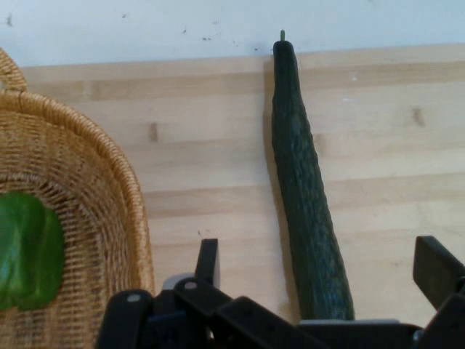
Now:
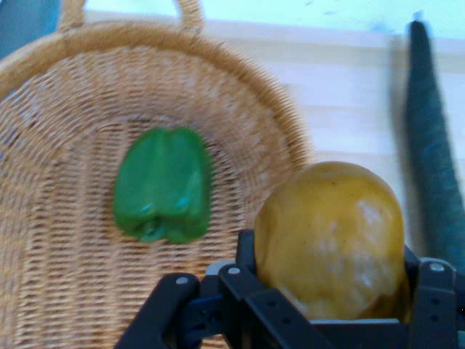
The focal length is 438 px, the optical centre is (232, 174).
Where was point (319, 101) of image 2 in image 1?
[189, 136]
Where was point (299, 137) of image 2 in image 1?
[129, 190]
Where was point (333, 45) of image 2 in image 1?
[206, 75]
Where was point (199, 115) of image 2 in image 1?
[56, 169]
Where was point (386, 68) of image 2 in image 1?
[260, 93]
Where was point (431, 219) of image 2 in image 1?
[294, 255]
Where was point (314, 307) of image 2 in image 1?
out of view
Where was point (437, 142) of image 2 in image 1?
[297, 171]
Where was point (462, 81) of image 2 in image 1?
[341, 97]
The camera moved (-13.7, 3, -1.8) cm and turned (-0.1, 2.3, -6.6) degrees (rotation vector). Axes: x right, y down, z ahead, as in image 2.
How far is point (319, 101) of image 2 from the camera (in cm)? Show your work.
Match in image 1: (189, 136)
Lens distortion: small
With the camera's turn undone = (189, 136) rotated by (0.1, -2.3, 6.6) degrees = (176, 129)
Disparity in x = 176 − 319 = -143 px
Pixels from centre = 176 − 232 = -56 px
Depth = (focal length × move right − pixels from centre × move ahead) / disparity = (438 × (-13.7) − (-56) × (-1.8)) / (-143) = (-6000.6 − 100.8) / (-143) = -6101.4 / (-143) = 42.7 cm
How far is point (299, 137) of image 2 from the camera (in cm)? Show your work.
Match in image 1: (129, 190)
Lens distortion: small
With the camera's turn undone = (129, 190) rotated by (0.1, -2.3, 6.6) degrees = (109, 176)
Disparity in x = 109 − 299 = -190 px
Pixels from centre = 109 − 232 = -123 px
Depth = (focal length × move right − pixels from centre × move ahead) / disparity = (438 × (-13.7) − (-123) × (-1.8)) / (-190) = (-6000.6 − 221.4) / (-190) = -6222 / (-190) = 32.7 cm
